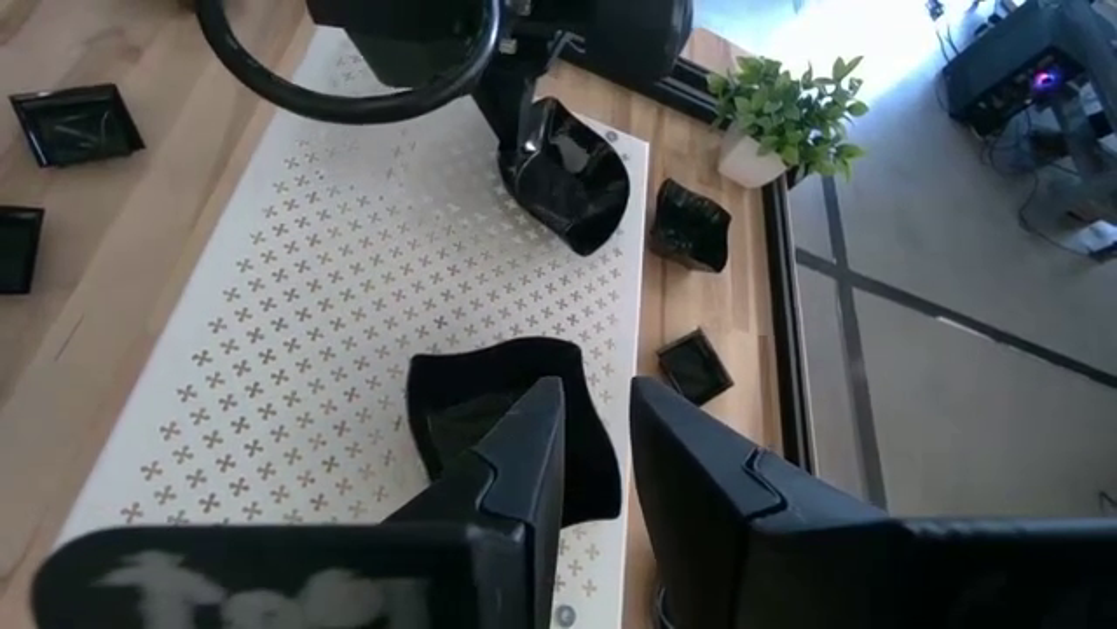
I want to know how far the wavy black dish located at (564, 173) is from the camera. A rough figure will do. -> About 34 centimeters.
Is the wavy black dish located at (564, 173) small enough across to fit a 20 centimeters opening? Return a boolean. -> True
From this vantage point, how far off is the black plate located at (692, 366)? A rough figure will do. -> Approximately 53 centimeters.
